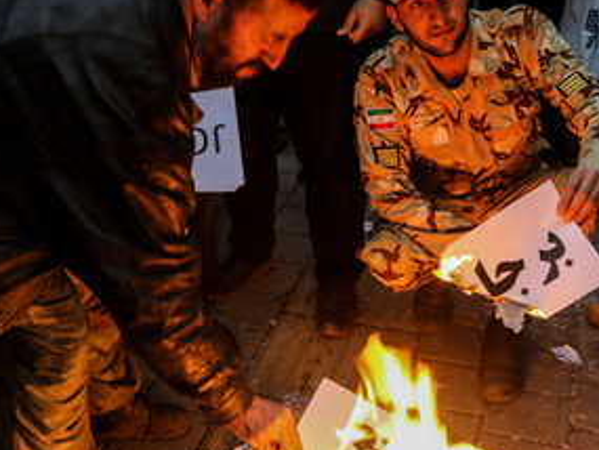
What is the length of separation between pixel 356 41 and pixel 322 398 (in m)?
1.75

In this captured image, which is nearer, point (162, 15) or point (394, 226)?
point (162, 15)

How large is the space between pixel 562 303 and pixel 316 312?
127 cm

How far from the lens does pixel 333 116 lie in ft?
13.0

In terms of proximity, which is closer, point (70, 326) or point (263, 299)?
point (70, 326)

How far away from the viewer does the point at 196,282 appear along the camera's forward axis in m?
2.39

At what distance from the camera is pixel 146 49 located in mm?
2147

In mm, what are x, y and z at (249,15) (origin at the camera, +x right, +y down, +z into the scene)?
(-134, -532, 2184)

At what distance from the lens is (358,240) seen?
13.9 ft

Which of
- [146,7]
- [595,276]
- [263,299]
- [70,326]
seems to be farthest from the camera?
[263,299]

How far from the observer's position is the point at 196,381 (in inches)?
93.8

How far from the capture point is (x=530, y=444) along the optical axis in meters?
3.51

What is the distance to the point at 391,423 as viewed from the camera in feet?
9.14

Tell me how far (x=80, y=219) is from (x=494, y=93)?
2.12 metres

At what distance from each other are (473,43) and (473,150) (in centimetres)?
46

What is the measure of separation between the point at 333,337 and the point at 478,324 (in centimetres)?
74

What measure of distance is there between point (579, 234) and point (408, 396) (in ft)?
3.48

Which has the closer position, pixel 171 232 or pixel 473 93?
pixel 171 232

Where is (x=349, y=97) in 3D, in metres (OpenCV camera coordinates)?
(0.23, -0.59, 3.99)

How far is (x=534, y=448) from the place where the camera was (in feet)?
11.4

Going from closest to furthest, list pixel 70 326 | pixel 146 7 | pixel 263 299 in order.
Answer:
pixel 146 7, pixel 70 326, pixel 263 299

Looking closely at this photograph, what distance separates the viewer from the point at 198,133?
401 centimetres

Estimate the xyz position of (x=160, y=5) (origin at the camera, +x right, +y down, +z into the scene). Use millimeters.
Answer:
(-366, -571, 2206)
